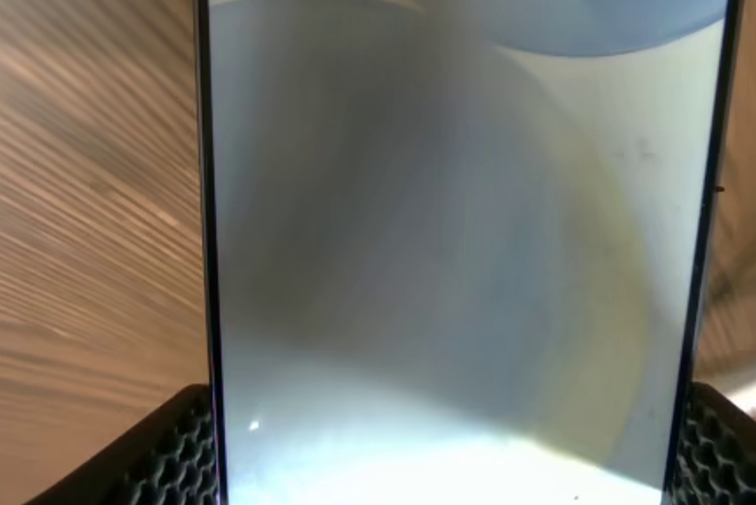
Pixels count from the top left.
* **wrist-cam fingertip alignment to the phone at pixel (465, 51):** 1 centimeter to the right and 6 centimeters up
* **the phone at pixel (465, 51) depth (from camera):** 7 centimeters
